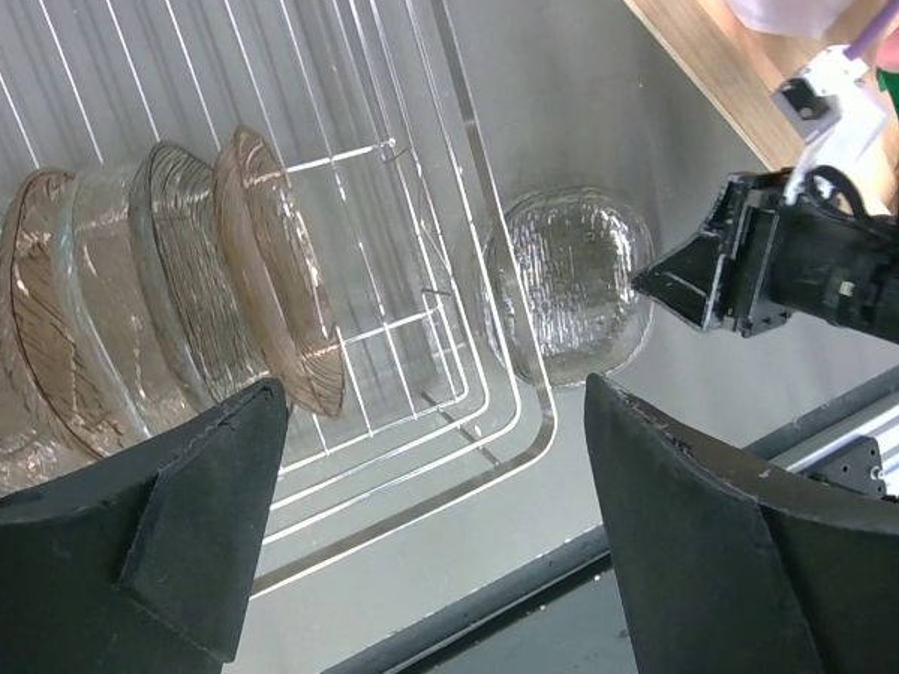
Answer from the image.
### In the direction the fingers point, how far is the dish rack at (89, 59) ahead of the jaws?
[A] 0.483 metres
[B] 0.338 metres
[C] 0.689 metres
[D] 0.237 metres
[D] 0.237 metres

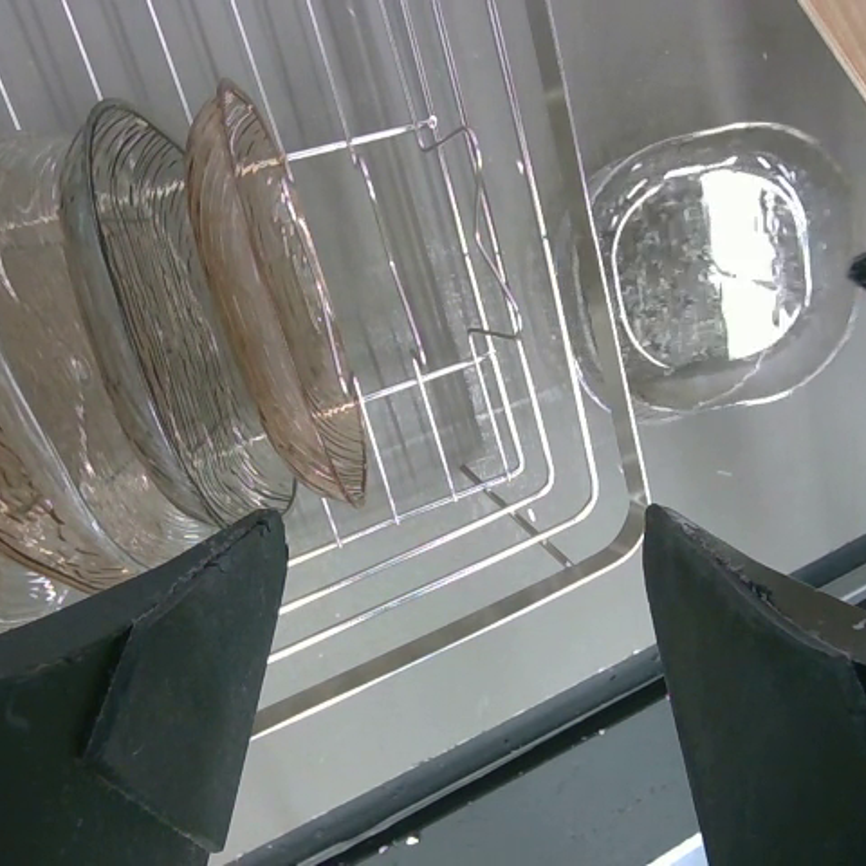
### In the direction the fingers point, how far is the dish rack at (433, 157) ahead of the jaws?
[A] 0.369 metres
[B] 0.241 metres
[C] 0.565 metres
[B] 0.241 metres

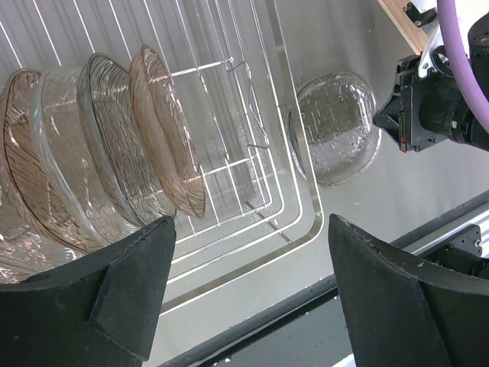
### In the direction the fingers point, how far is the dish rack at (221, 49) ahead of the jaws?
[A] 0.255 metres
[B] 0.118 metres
[A] 0.255 metres

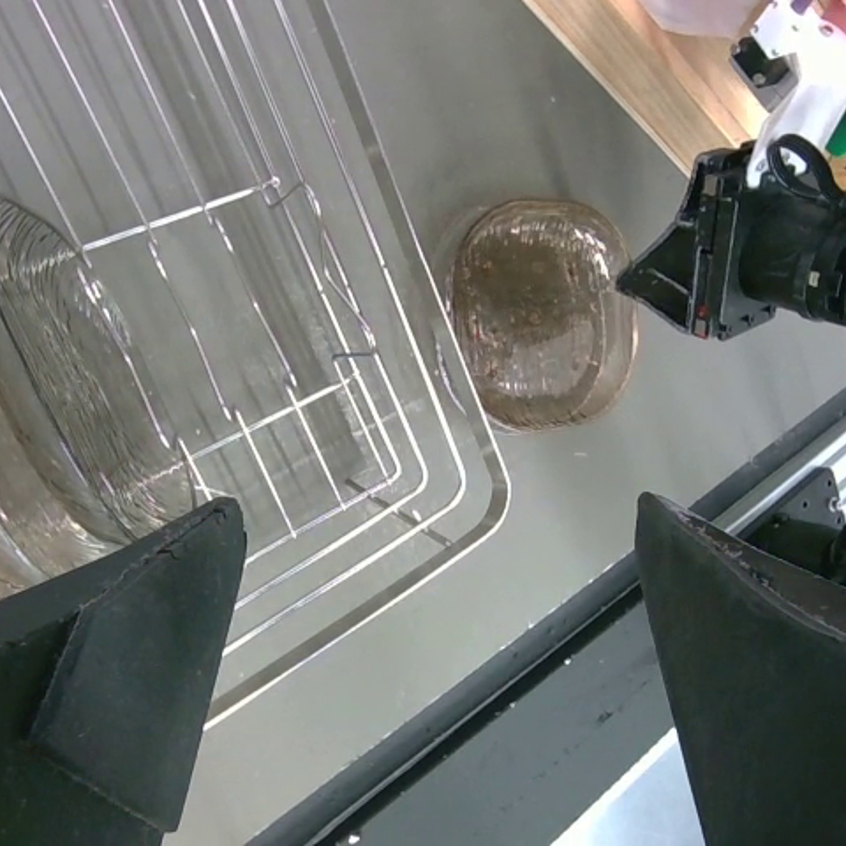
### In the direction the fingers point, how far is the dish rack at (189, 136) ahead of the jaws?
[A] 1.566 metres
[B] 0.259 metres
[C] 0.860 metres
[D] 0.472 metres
[B] 0.259 metres

